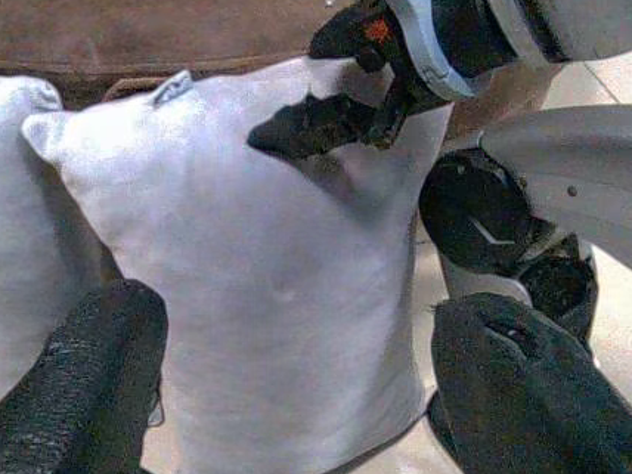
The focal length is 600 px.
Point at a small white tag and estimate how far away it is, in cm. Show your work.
Location: (174, 86)
Edge pixels: (151, 101), (191, 77)
Size in the image = sqrt((191 - 151)^2 + (101 - 77)^2) = 47 px
Real size: about 2.6 cm
Depth = focal length * real size / size in the image = 600 * 2.6 / 47 = 33.2 cm
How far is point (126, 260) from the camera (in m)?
0.39
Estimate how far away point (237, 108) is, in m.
0.33
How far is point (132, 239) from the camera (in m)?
0.37
